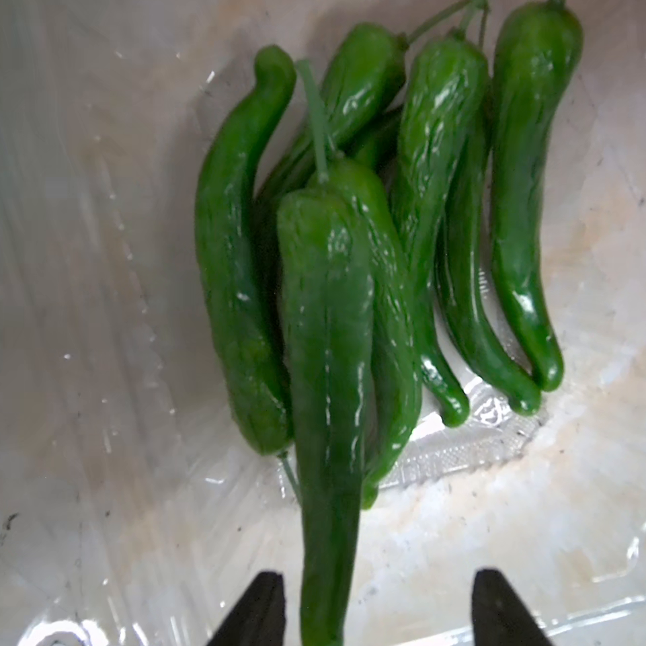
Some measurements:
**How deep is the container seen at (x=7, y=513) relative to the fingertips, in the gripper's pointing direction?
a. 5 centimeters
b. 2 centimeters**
a. 5 centimeters

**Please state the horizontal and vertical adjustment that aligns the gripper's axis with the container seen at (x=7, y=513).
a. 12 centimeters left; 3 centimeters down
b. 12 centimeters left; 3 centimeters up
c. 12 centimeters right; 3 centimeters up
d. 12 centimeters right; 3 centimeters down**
a. 12 centimeters left; 3 centimeters down

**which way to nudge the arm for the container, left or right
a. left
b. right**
a. left

